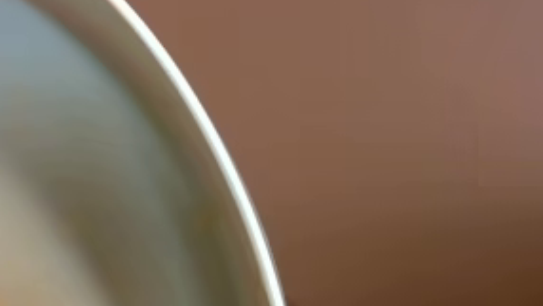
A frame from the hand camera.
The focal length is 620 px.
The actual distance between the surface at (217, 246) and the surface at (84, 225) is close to 2.6 centimeters.
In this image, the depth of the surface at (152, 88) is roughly 9.8 centimeters.
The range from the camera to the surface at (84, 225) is 10.9 centimeters.
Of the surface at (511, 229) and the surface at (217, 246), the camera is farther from the surface at (511, 229).
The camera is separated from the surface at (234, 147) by 55.4 centimeters.
